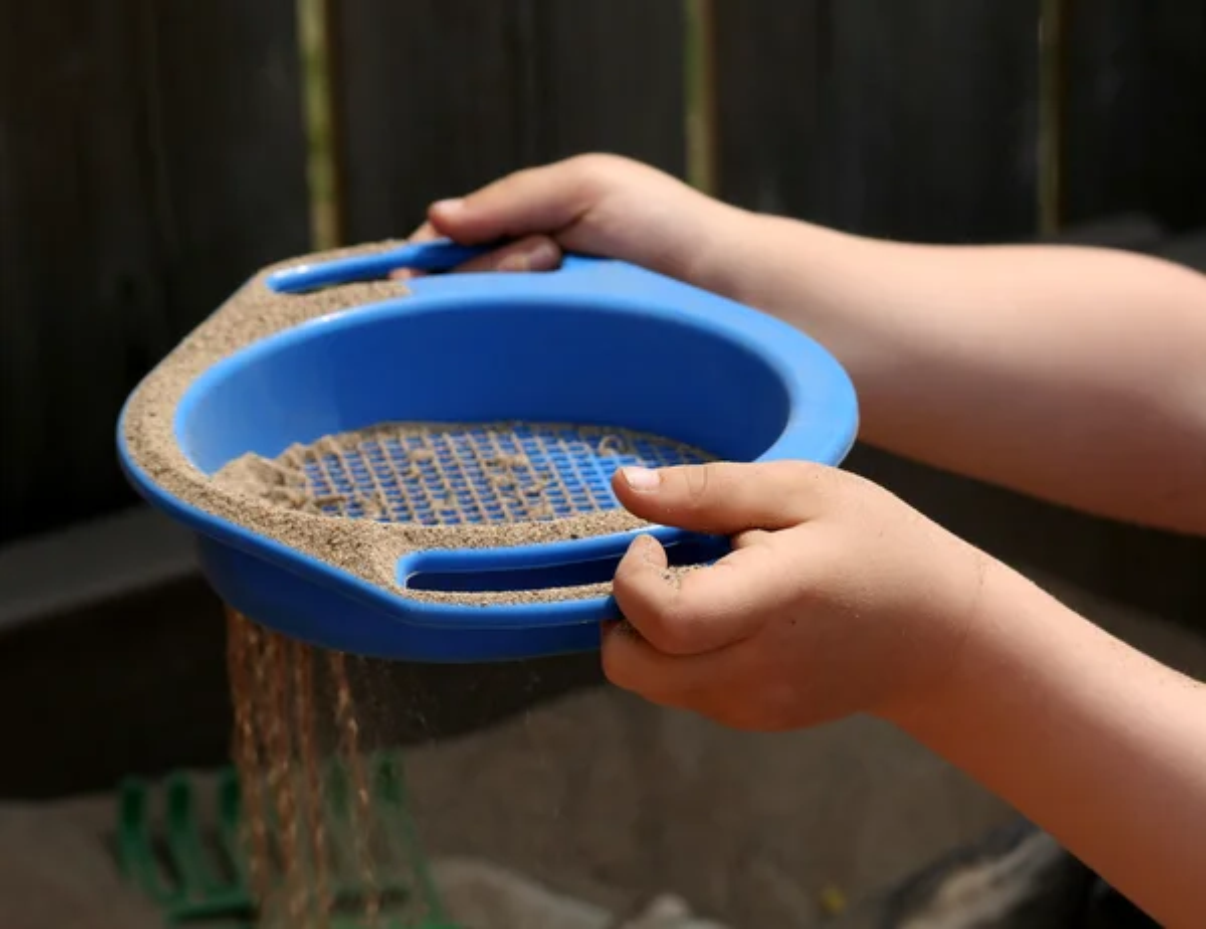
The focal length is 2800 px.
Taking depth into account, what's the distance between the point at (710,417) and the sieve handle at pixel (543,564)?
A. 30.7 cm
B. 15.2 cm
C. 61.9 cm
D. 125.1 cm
B
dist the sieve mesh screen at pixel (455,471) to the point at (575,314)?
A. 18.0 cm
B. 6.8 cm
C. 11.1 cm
B
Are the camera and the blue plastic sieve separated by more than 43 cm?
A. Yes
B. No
A
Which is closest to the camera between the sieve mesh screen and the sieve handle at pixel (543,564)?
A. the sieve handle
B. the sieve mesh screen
A
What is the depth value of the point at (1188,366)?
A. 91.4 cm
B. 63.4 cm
A
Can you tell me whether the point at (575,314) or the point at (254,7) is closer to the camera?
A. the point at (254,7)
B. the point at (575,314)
B
